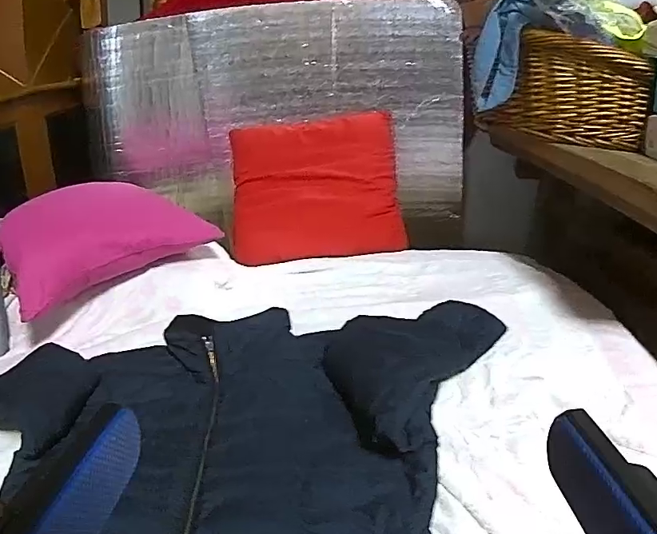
quick q: the white bed sheet at <531, 340> under 10 inches from the cam? (yes/no)
no
please estimate depth for the spot at <75, 261>
Roughly is fine. Write numbers in words.
twenty-nine inches
Is the camera more than 80 inches away from the spot at <69, 117>? (yes/no)
no
I'm wondering how far the spot at <11, 205> is from the white bed sheet at <531, 340>. Roughly is fine. Write numbers in words.
forty-eight inches
Tell me how far into the scene the spot at <11, 205> sits, measured from the camera. Roughly is fine. Write numbers in words.
forty-two inches
